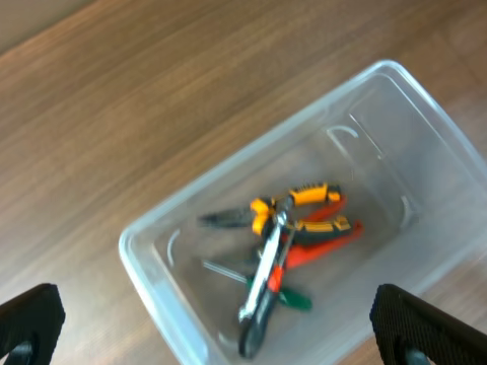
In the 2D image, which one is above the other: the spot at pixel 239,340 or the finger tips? the finger tips
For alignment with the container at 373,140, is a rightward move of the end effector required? yes
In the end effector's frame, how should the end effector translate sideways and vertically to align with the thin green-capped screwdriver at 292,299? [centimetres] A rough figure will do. 8 cm to the right, then 19 cm down
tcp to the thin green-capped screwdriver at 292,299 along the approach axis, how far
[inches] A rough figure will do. roughly 7 in
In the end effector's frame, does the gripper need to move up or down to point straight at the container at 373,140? down
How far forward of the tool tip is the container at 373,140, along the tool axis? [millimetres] roughly 312 mm
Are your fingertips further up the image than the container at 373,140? no
